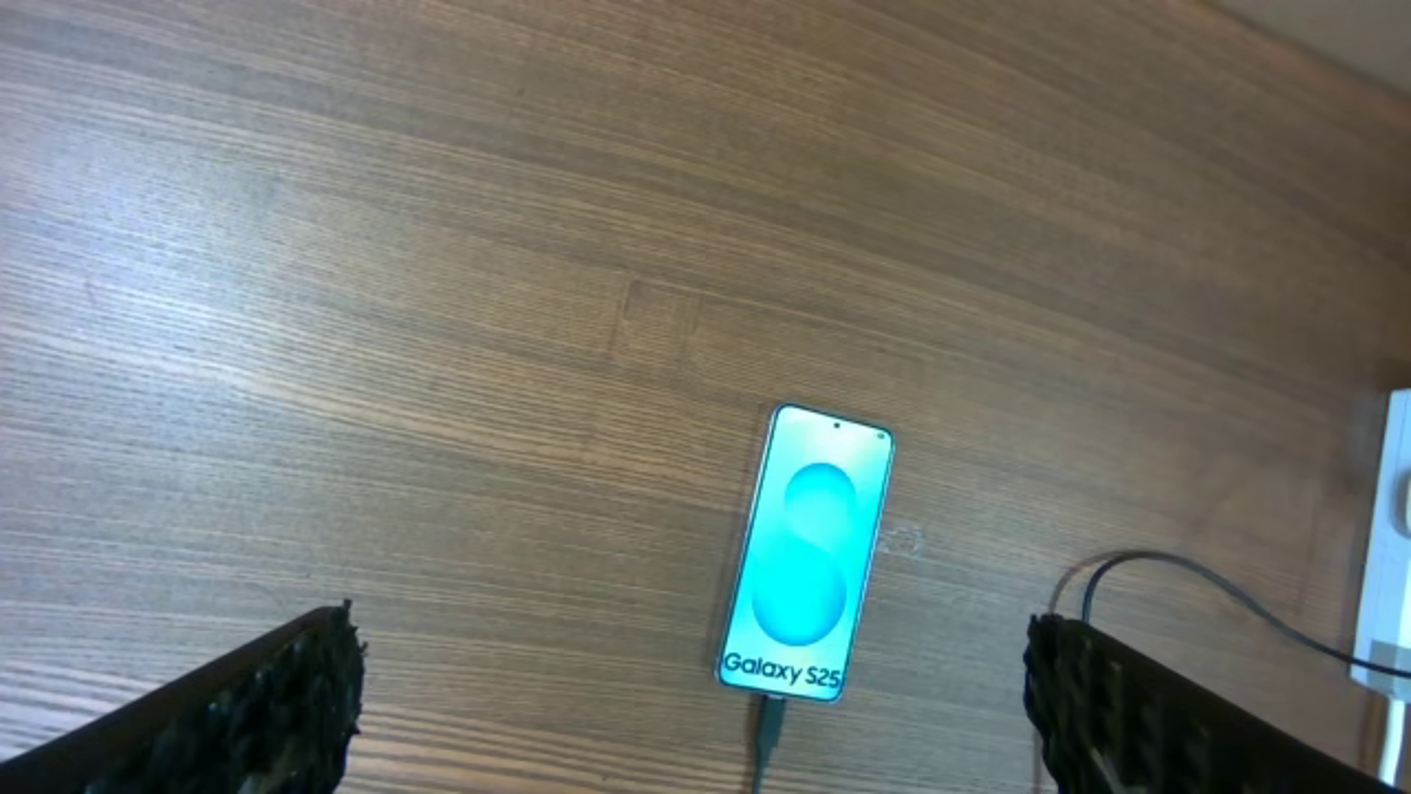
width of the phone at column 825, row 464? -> Somewhere near 7.0 centimeters.
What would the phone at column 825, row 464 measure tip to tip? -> About 14.5 centimeters.
